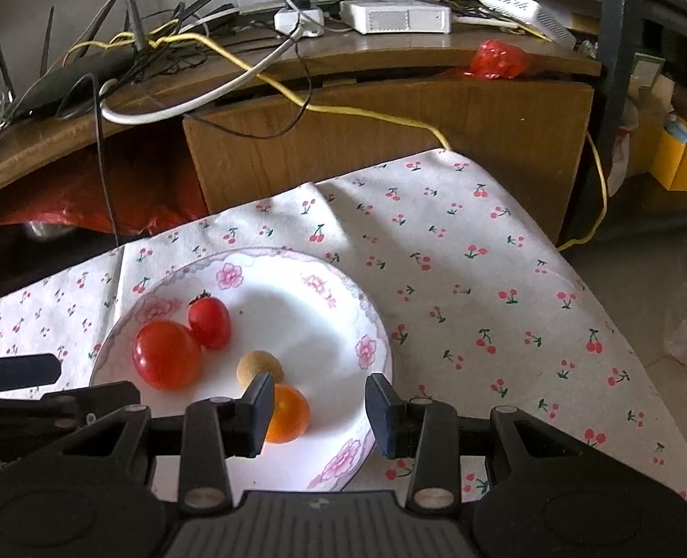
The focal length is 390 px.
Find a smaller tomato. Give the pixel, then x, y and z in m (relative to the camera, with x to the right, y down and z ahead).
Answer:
(209, 322), at (-0.081, 0.026, 0.227)

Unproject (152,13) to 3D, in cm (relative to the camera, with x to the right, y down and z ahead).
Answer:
(-31.6, -45.9, 49.4)

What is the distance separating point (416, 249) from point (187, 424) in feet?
0.765

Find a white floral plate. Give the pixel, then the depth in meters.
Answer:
[315, 290], 0.242 meters

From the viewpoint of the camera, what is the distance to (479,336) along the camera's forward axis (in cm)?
23.1

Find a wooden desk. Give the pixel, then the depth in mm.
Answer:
(368, 64), 309 mm

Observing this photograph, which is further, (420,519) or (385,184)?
(385,184)

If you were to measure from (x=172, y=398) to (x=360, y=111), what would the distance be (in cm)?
26.1

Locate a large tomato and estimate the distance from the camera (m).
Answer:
(167,355), 0.200 m

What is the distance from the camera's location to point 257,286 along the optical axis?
0.256m

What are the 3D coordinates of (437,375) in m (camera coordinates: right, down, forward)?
(0.053, 0.054, 0.211)

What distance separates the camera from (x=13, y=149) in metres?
0.271

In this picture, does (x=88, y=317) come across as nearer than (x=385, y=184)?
Yes

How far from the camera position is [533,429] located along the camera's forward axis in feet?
0.252

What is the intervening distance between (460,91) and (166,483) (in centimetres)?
38.0

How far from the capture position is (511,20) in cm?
39.8

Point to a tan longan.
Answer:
(259, 367)

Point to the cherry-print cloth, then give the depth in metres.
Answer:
(499,295), 0.249 metres

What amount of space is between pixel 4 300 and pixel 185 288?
10.16 inches

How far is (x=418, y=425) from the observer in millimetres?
96

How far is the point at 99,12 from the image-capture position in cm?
40.4

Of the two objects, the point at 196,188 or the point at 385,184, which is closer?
the point at 385,184

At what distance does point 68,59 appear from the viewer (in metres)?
0.409
